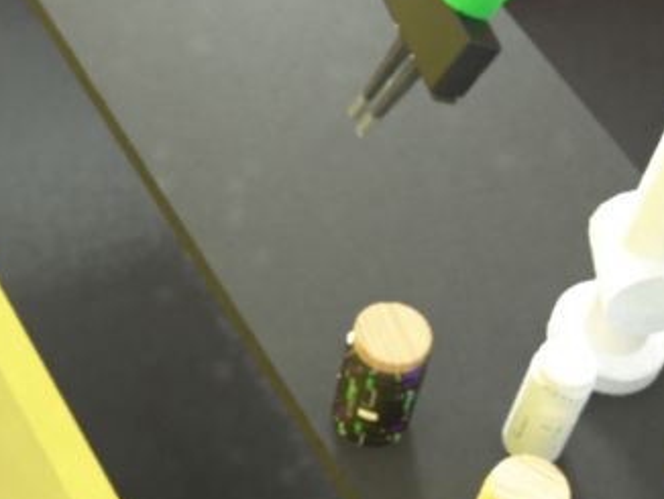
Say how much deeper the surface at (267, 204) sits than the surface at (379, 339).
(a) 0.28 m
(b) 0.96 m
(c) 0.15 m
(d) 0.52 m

a

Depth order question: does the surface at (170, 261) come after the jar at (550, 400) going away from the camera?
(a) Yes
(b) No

a

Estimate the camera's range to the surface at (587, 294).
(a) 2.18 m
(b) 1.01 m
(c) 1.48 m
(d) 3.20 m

c

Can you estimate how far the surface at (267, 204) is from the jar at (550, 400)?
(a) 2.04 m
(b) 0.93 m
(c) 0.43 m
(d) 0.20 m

c

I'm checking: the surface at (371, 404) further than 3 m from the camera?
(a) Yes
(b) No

b

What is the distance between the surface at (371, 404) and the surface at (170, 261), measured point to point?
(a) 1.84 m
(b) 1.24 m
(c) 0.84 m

b

